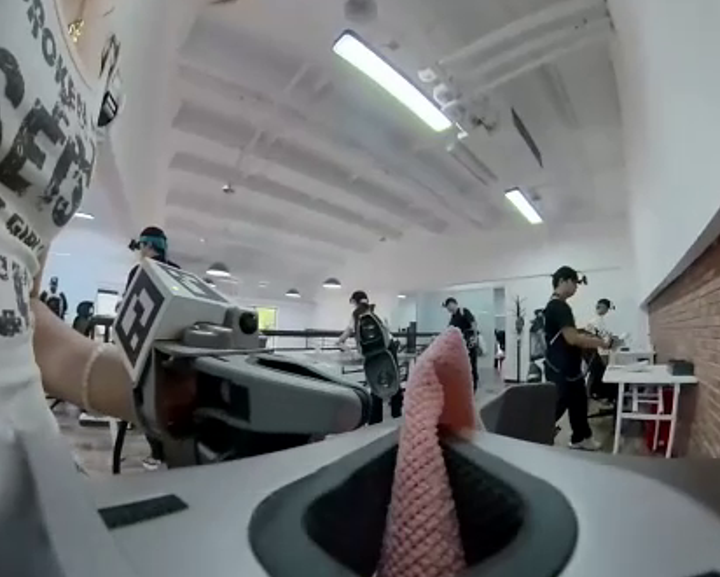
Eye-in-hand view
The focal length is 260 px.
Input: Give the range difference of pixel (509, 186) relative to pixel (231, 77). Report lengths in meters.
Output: 0.63 m.
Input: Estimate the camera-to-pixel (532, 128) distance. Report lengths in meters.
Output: 2.25 m.
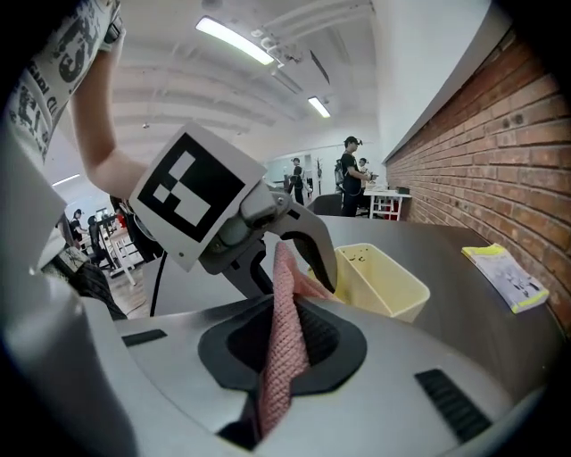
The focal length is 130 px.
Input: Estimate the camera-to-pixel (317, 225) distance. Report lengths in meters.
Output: 0.14 m.
